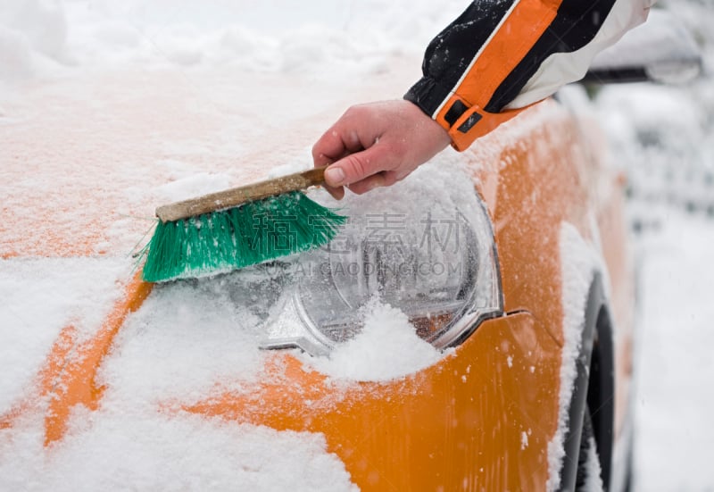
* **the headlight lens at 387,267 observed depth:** 36.8 inches
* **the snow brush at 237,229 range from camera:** 38.5 inches
